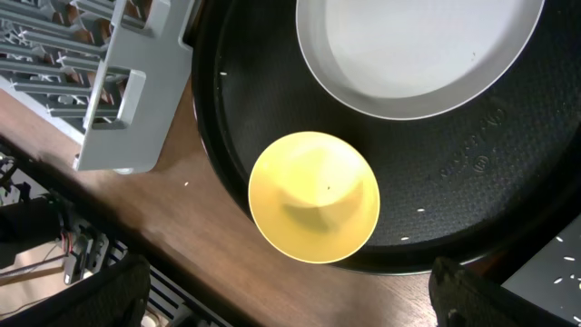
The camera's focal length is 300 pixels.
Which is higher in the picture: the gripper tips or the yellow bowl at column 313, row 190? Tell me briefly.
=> The yellow bowl at column 313, row 190 is higher in the picture.
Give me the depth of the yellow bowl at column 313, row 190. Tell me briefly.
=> It's about 30.7 cm away.
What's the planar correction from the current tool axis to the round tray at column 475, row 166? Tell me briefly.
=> Move 16.5 cm to the right and 4.0 cm down.
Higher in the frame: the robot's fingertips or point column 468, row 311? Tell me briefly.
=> In the frame, the robot's fingertips appear higher than point column 468, row 311.
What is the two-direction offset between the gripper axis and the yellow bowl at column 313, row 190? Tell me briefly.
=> You'd move 2.5 cm to the right and 8.2 cm down.
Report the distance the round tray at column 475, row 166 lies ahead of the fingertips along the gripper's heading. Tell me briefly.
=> 16.4 cm or so.
